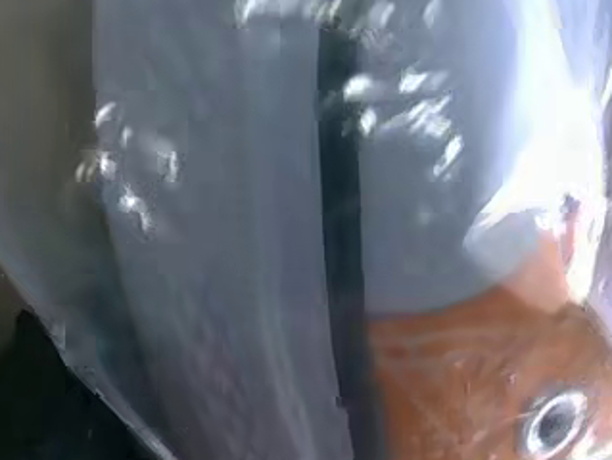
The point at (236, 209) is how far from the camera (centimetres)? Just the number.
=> 6.5
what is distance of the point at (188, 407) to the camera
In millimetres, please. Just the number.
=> 72
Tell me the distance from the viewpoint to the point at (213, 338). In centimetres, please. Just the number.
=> 6.9
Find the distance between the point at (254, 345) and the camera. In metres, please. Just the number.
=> 0.068
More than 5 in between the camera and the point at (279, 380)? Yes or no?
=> No
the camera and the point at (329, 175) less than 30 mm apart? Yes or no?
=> No
